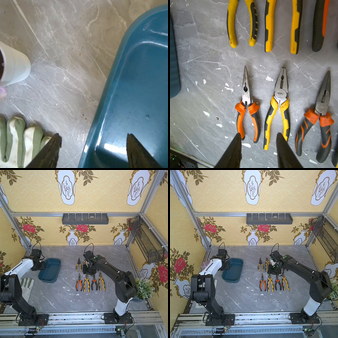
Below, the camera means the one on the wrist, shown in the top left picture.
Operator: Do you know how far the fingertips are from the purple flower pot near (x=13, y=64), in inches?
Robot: Approximately 5.6 inches.
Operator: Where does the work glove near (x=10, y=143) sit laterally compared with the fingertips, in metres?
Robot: About 0.158 metres to the left, I think.
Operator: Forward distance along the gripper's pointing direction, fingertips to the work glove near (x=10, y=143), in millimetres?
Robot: 65 millimetres ahead.
